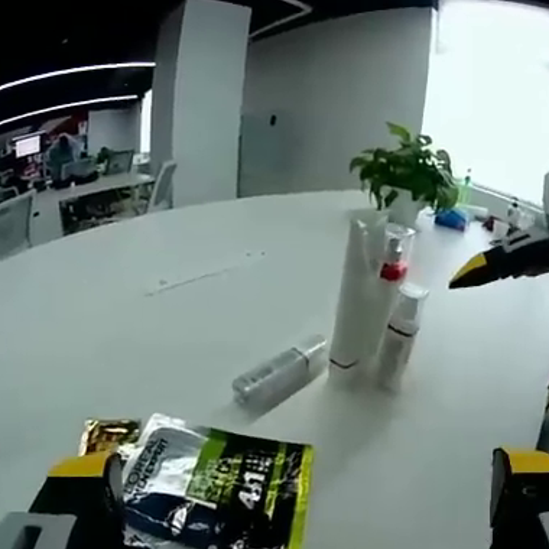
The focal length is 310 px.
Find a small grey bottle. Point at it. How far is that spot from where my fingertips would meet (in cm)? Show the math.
Where the fingertips would meet: pixel (301, 433), depth ≈ 12.4 cm
Small grey bottle: pixel (279, 372), depth ≈ 30.9 cm
Forward = object depth - fingertip depth = 30.9 - 12.4 = 18.5 cm
Right of the fingertips ≈ -2.6 cm
Down from the fingertips ≈ 0.8 cm
Distance = √(forward² + right² + down²) = √(18.5² + (-2.6)² + 0.8²) = 18.7 cm
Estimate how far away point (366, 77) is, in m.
2.211
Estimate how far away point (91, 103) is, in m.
3.424
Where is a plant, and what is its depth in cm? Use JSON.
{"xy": [406, 171], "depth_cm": 87.8}
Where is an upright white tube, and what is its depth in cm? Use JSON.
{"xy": [356, 294], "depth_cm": 26.7}
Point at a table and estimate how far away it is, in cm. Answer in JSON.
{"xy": [129, 315], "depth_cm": 41.5}
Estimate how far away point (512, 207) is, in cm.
125.7
